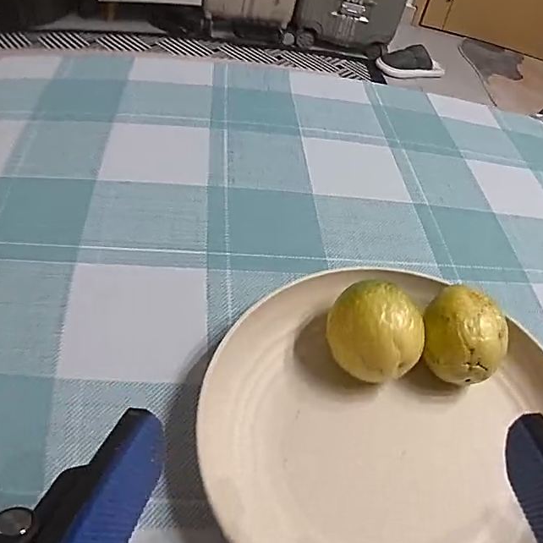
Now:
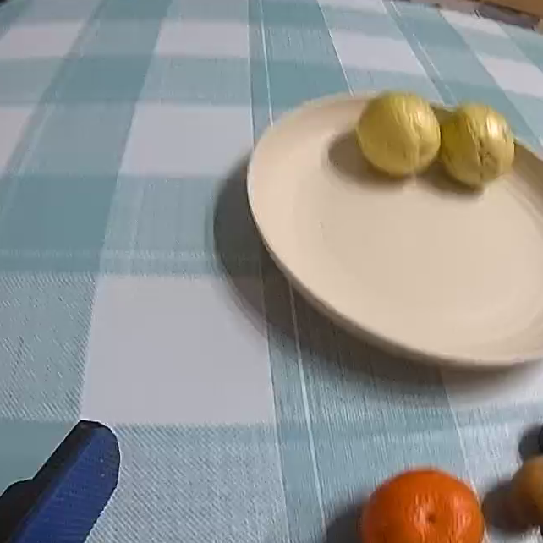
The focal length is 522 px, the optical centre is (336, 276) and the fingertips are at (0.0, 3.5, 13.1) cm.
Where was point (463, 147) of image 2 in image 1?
[449, 352]
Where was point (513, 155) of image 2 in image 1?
[505, 351]
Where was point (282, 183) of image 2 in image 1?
[239, 398]
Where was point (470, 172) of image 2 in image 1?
[456, 377]
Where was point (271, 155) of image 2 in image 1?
[228, 363]
